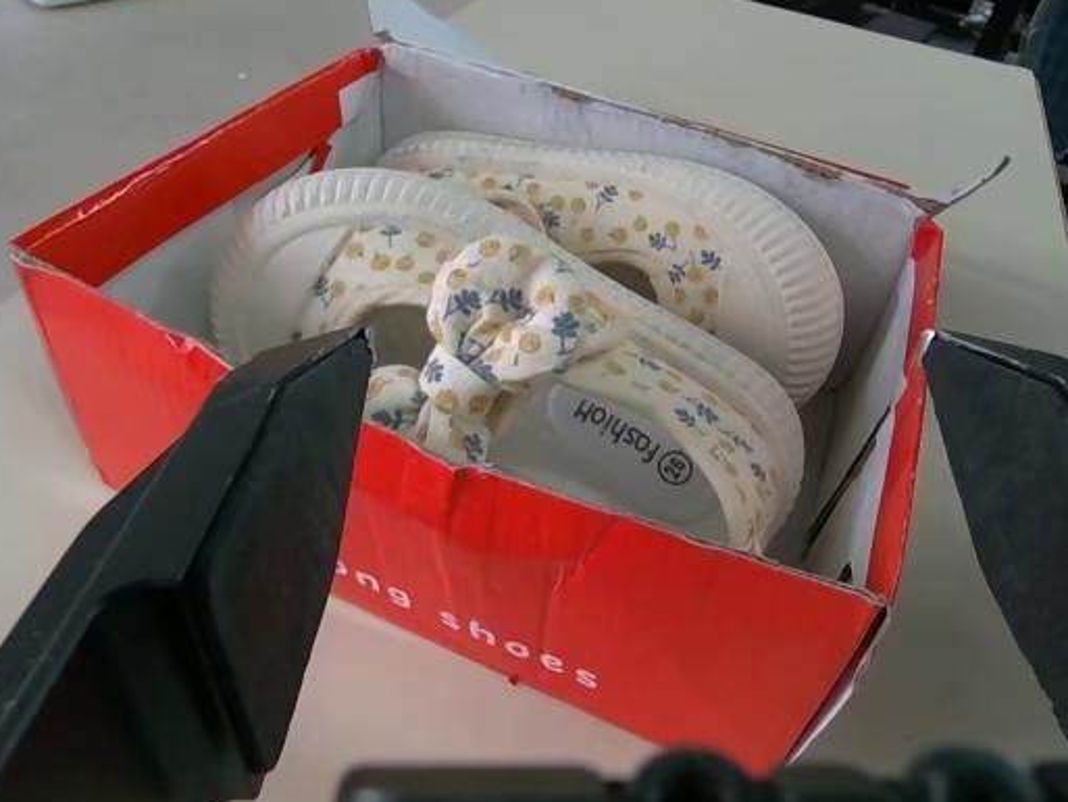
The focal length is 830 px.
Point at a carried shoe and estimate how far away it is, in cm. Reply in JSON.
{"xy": [683, 440], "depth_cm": 18.4}
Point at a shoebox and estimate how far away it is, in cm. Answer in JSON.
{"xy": [694, 642], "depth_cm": 14.8}
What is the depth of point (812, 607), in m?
0.131
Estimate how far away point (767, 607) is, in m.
0.135
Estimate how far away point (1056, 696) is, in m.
0.074
